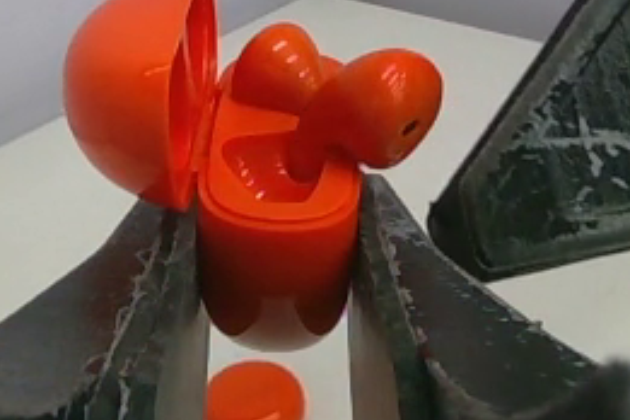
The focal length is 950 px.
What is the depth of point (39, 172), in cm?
67.1
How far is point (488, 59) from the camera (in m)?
0.80
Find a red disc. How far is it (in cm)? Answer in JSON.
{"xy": [257, 404], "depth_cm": 43.5}
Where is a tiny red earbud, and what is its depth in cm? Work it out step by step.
Pixel: (372, 109)
Opposite edges: (301, 123), (441, 99)
Apparent size = sqrt((441 - 301)**2 + (123 - 99)**2) = 142 px
Real size ~ 1.8 cm
Depth = focal length * real size / apparent size = 950 * 1.8 / 142 = 12.0 cm
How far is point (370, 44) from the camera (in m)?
0.84
